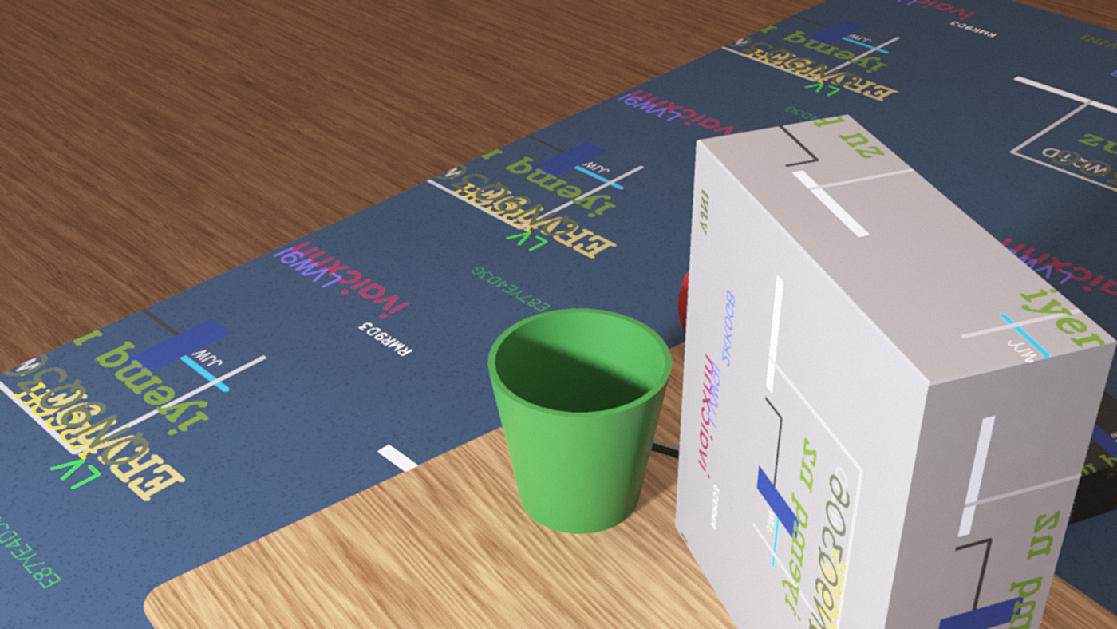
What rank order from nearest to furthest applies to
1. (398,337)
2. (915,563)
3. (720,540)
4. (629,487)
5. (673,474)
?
(915,563) → (720,540) → (629,487) → (673,474) → (398,337)

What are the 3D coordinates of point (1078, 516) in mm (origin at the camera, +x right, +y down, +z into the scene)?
(233, 91, 617)

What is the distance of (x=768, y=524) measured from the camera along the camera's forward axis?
51.5 cm

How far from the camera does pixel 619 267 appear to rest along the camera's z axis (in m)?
0.800

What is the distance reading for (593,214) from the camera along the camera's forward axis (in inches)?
33.51

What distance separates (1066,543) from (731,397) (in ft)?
0.632

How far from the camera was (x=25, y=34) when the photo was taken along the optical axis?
110.94 inches

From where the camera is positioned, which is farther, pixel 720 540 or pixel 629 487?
pixel 629 487

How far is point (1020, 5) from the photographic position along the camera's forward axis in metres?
1.128

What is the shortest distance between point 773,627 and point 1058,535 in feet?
0.413

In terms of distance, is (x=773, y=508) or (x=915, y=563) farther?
(x=773, y=508)

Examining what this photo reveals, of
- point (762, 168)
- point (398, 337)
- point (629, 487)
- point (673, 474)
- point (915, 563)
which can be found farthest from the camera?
point (398, 337)

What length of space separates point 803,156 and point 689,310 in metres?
0.084

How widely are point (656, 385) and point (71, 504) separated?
10.93 inches

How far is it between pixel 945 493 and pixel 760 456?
10.4 centimetres

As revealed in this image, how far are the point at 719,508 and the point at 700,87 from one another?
0.505 m

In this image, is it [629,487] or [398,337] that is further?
[398,337]

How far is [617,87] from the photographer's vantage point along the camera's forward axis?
259.1 cm

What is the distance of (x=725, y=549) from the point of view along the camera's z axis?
0.563 meters

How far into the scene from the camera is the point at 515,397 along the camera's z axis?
1.883ft

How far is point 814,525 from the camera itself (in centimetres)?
47.6

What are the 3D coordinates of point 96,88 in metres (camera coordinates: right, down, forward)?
(-0.875, -0.428, 2.603)

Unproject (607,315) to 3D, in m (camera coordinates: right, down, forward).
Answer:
(0.022, 0.001, 0.624)
